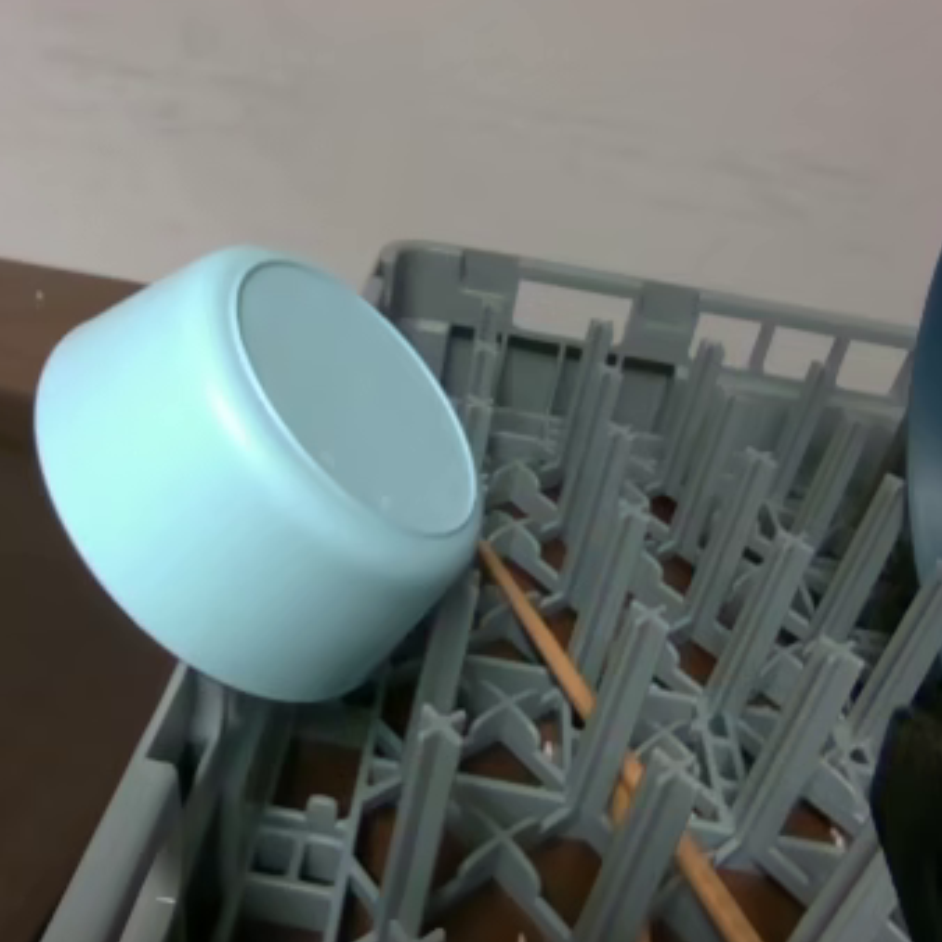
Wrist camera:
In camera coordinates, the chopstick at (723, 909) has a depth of 9.3 inches.
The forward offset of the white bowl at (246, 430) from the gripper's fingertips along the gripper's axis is 3.8 inches.
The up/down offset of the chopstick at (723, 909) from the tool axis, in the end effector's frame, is 5.3 inches down.
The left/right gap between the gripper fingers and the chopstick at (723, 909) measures 3.2 inches to the right.
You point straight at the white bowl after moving 1.3 inches to the left and 0.0 inches up.
